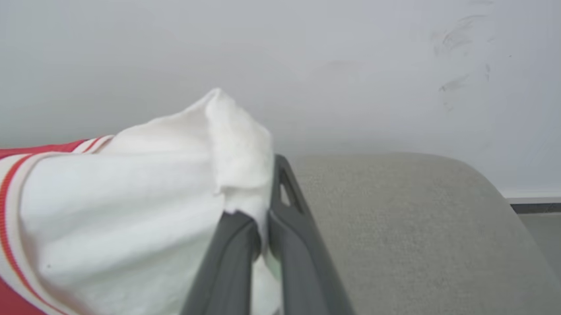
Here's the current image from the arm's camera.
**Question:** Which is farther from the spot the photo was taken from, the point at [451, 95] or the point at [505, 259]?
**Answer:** The point at [451, 95].

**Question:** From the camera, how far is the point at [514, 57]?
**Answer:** 20.9 inches.

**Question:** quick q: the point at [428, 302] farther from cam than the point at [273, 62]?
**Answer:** No.

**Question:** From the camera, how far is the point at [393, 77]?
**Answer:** 21.9 inches.

